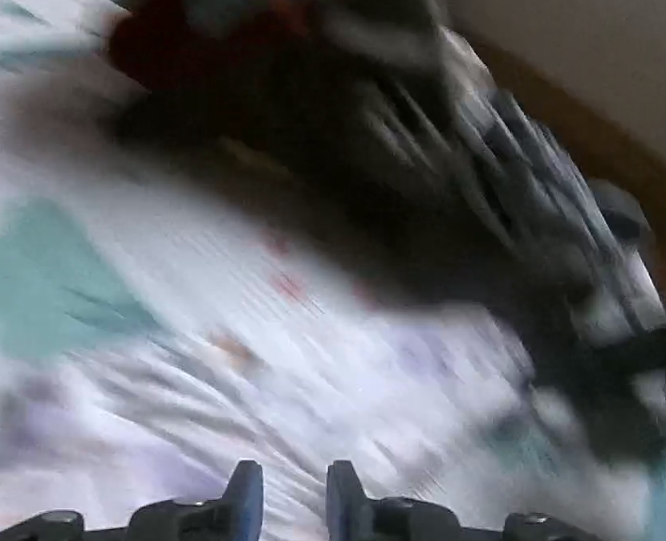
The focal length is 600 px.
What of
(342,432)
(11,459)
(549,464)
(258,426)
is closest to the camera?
(11,459)

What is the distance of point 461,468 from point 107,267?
0.25 meters

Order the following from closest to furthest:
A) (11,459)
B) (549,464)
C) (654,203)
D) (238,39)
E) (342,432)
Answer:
(11,459) < (342,432) < (549,464) < (238,39) < (654,203)

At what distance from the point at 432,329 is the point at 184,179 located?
22.5 cm

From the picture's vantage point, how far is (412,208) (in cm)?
48.5

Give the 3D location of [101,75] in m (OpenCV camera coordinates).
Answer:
(-0.236, -0.209, 0.572)

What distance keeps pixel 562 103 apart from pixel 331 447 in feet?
4.50

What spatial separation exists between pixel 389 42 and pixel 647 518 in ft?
1.38

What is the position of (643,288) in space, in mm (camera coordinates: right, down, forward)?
(349, 12, 610)

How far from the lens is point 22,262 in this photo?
0.32m

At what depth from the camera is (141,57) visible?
17.23 inches

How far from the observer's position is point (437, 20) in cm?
49.1

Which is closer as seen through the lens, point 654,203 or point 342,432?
point 342,432

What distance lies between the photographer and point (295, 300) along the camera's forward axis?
0.40m

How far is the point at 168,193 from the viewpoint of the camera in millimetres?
441

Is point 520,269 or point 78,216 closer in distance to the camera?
point 78,216

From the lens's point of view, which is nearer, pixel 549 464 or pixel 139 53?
pixel 549 464

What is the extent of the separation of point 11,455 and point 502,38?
59.72 inches

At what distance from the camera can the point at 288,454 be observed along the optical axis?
0.27 m

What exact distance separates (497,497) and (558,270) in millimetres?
203

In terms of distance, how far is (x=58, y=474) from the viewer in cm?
22.9

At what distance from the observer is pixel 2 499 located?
0.21 m

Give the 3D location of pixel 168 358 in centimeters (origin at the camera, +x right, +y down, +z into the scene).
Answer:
(-8.0, 4.2, 28.4)
